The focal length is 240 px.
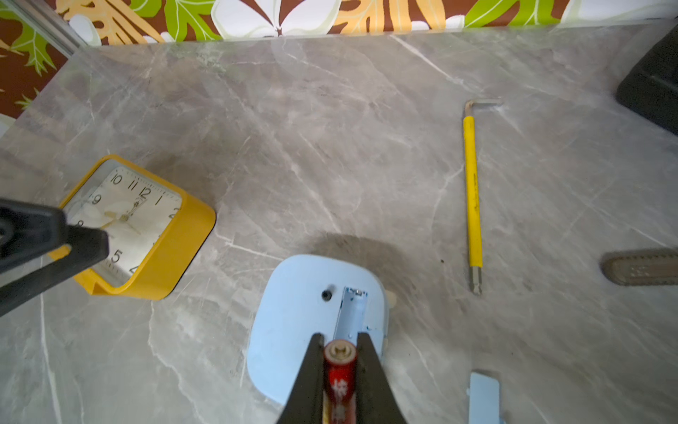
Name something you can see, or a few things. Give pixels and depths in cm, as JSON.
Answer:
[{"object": "yellow clock", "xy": [147, 234], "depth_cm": 22.7}, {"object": "red battery", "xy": [339, 378], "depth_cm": 7.3}, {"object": "pale blue alarm", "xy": [293, 330], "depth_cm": 16.2}]

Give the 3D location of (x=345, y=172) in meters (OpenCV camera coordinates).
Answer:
(0.009, -0.037, 0.249)

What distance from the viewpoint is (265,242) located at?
0.234m

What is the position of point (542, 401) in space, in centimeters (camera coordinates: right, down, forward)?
(13.3, 11.5, 15.4)

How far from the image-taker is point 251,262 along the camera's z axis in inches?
8.99

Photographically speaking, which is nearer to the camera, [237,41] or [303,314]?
[303,314]

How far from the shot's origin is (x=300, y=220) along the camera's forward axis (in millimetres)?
237

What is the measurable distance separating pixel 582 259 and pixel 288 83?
0.346 metres

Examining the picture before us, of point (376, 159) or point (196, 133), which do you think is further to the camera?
point (196, 133)

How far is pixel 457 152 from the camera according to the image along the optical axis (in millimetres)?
234

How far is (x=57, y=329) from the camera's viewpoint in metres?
0.239

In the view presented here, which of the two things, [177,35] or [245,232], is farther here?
[177,35]

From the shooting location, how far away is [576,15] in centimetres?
28.6

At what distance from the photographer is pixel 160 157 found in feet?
1.014

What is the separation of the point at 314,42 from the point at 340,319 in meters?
0.349

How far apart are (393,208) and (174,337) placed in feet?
0.743

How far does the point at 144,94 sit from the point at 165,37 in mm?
166

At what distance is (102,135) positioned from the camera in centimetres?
34.9
